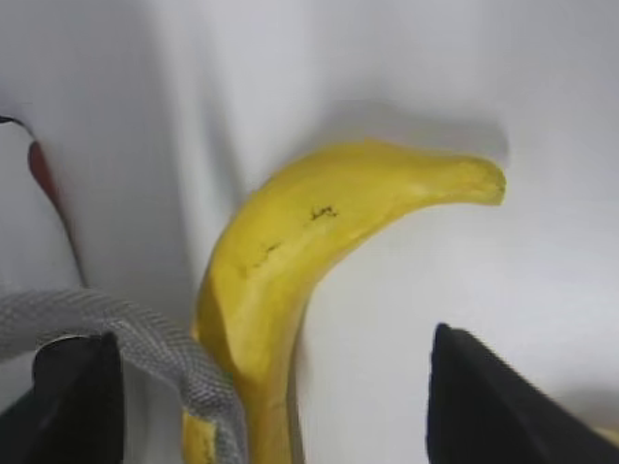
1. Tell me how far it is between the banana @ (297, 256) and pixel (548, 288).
approx. 0.079 m
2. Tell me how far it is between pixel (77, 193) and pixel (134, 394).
approx. 0.093 m
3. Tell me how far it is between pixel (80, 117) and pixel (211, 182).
approx. 0.072 m
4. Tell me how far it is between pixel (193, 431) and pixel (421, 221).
approx. 0.106 m
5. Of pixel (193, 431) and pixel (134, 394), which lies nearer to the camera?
pixel (193, 431)
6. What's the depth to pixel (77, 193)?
approx. 0.293 m
